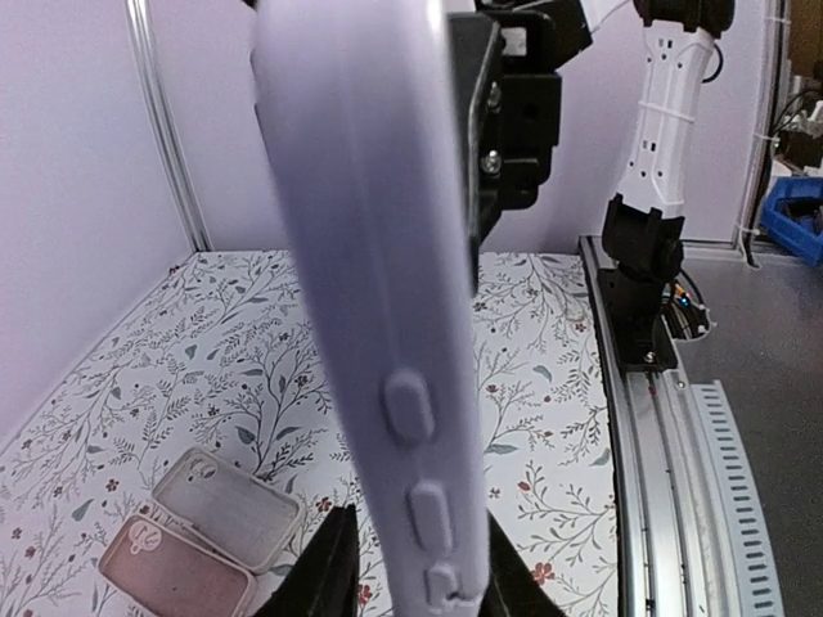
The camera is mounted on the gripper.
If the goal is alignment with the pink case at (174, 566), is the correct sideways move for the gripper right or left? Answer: Left
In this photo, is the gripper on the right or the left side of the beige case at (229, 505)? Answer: Right
